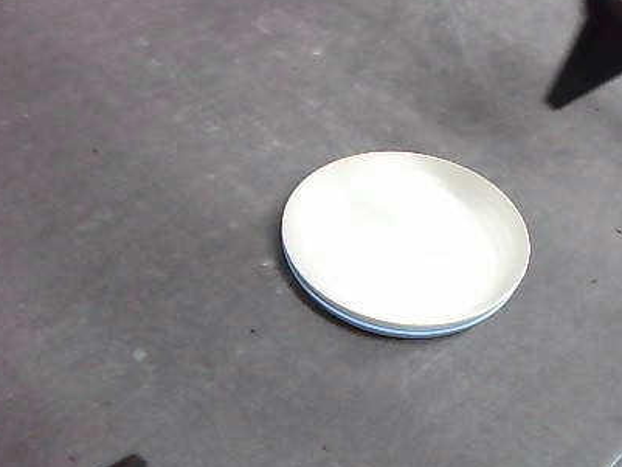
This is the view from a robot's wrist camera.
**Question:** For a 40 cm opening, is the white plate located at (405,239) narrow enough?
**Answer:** Yep.

